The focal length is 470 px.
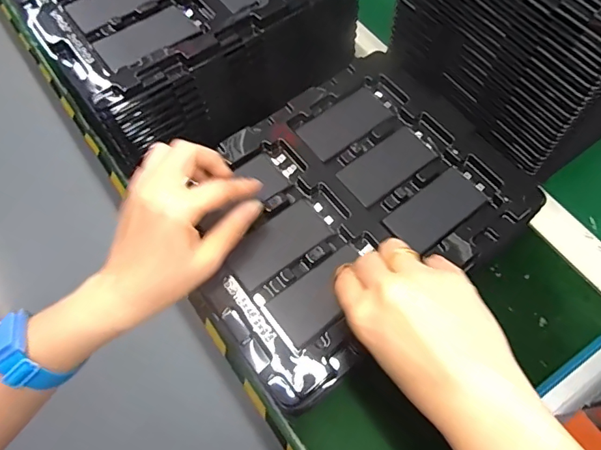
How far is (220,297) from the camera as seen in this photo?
0.38m

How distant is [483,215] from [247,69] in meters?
0.25

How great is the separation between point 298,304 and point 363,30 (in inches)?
12.52

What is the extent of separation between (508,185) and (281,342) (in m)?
0.24

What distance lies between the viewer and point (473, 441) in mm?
227

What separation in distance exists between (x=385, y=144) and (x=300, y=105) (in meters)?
0.09

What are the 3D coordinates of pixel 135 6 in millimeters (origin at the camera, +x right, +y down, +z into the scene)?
(-148, -197, 432)

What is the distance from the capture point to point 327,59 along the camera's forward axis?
0.50m

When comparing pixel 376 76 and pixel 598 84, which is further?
pixel 376 76

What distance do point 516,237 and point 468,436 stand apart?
0.836 feet

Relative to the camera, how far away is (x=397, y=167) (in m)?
0.41

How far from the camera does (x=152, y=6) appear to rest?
0.43 metres

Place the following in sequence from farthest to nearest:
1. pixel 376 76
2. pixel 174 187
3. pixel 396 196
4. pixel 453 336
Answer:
pixel 376 76 > pixel 396 196 > pixel 174 187 > pixel 453 336

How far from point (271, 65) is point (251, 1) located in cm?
5.9

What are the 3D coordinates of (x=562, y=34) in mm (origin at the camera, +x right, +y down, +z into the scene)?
(192, -140, 336)

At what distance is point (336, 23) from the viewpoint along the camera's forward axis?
473mm

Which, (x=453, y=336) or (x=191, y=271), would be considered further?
(x=191, y=271)

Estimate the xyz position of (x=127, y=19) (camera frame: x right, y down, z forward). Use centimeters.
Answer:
(-15.3, -18.3, 42.7)

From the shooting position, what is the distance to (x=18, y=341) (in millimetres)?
328

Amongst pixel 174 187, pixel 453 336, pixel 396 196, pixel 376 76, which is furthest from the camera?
pixel 376 76

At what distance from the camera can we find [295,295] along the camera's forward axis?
0.37 m

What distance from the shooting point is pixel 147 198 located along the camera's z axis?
33.2cm

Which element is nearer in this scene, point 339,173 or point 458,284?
point 458,284
